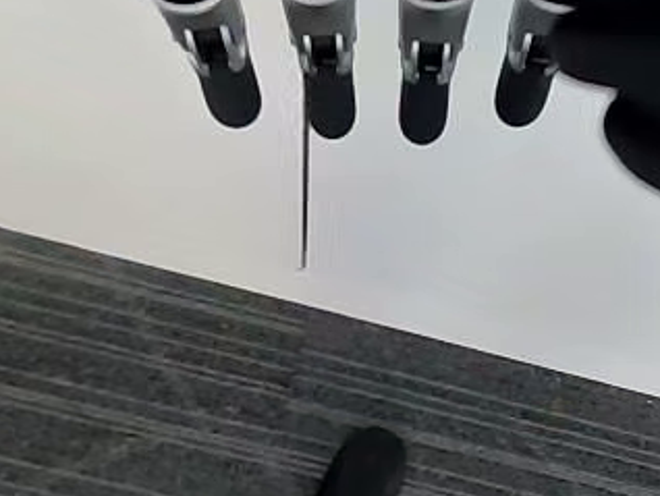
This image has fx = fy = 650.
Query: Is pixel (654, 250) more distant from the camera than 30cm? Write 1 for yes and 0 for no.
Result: 1
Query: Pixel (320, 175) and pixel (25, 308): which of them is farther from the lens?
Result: pixel (25, 308)
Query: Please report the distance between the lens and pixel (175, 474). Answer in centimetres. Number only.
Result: 62.7
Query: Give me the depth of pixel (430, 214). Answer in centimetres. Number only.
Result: 43.2
